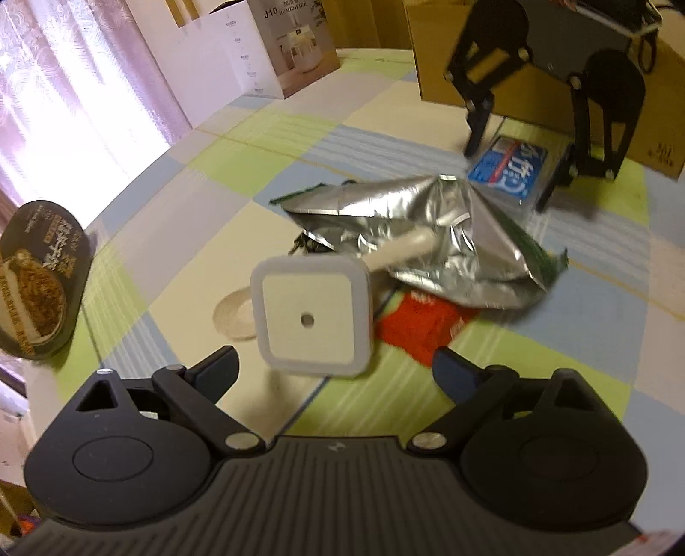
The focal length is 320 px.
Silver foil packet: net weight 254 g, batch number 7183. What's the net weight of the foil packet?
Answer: The foil packet's net weight is 254 g.
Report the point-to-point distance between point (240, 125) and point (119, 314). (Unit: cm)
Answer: 31.0
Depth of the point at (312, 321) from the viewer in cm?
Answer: 16.5
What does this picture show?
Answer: It shows a robot gripper's view of a cluttered tabletop with packets, a wooden spoon and boxes, plus a second gripper at the far side.
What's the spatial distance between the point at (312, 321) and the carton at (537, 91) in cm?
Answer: 31.4
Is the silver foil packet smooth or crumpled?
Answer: It's crumpled.
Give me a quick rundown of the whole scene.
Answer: A black gripper reaches over a table with a checked cloth, with a pale square object with rounded corners between its fingers. Behind that are a silver foil packet, a wooden spoon and a small red item, with a dark oval tub off to the left. Boxes sit at the back, and another black gripper is over a blue-labelled item at the upper right.
